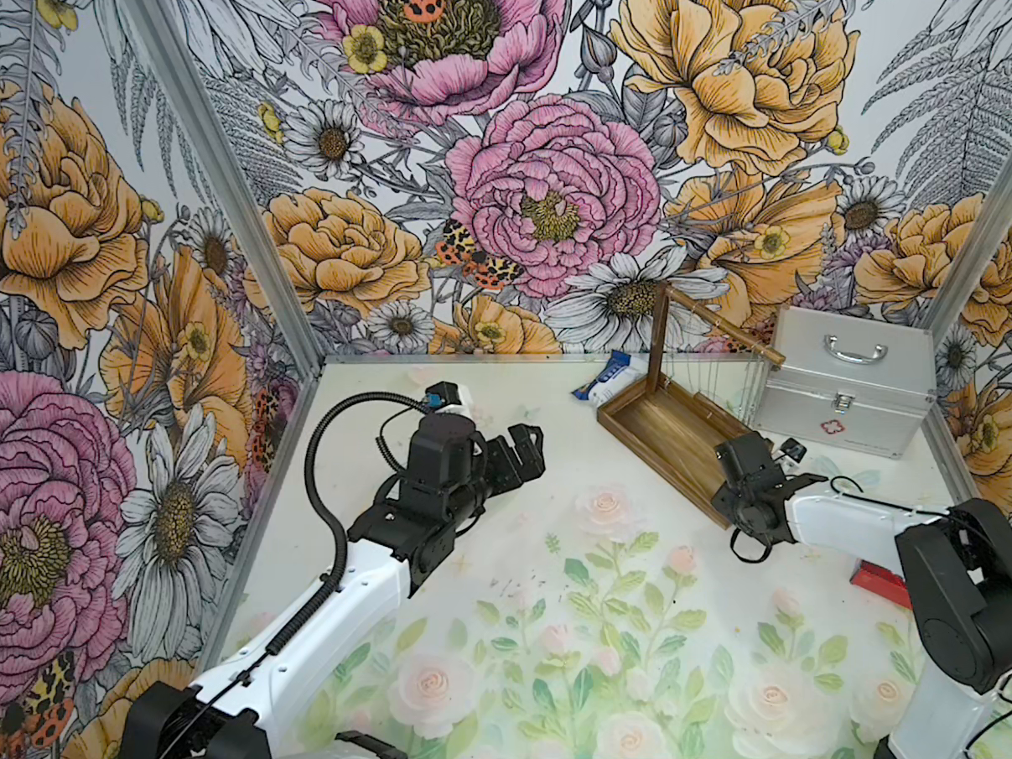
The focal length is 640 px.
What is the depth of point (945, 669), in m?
0.522
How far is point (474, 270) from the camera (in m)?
1.123
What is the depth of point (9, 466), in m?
0.620
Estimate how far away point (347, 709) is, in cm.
83.1
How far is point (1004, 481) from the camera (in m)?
1.036
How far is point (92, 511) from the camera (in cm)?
72.6
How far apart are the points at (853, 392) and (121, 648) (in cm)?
105.9
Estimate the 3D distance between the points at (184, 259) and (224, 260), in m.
0.107
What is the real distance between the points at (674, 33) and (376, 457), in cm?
66.5
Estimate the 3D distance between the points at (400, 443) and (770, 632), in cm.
67.6
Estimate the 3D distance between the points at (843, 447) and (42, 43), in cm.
117.3
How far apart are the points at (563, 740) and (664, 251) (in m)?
0.770
